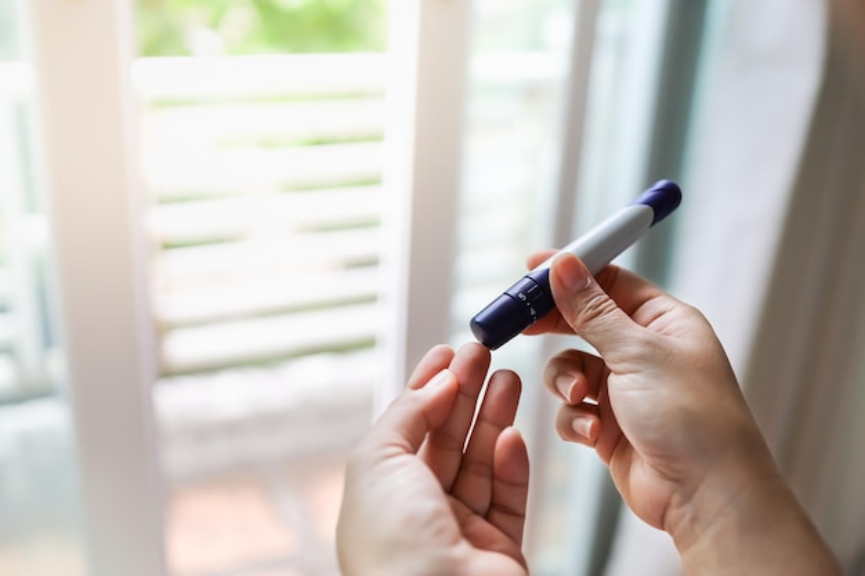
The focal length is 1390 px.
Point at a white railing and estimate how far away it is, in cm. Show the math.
Location: (264, 203)
Endpoints: (256, 361), (270, 57)
Size in pixels = sqrt((270 - 256)^2 + (361 - 57)^2) = 304 px
Real size: about 94.6 cm
Distance = focal length * real size / size in pixels = 1390 * 94.6 / 304 = 432.5 cm
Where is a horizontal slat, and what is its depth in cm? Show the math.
Location: (260, 76)
Endpoints: (136, 79), (384, 71)
Size in pixels = sqrt((384 - 136)^2 + (79 - 71)^2) = 248 px
Real size: about 69.5 cm
Distance = focal length * real size / size in pixels = 1390 * 69.5 / 248 = 389.5 cm
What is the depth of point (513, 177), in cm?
264.2
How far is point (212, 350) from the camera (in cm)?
435.3
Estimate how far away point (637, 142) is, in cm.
259.5
